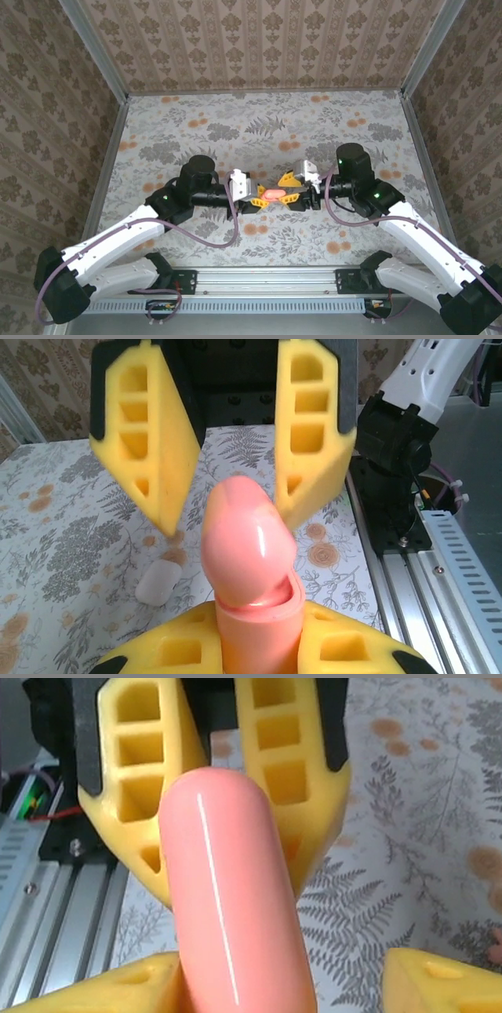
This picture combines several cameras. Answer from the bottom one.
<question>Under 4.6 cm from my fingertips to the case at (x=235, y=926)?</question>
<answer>yep</answer>
